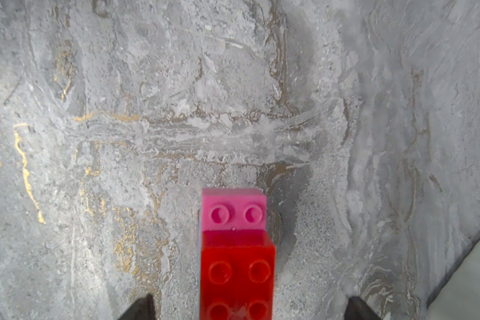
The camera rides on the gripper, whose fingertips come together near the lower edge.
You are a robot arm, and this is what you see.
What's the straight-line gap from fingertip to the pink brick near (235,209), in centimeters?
approximately 4.4 centimeters
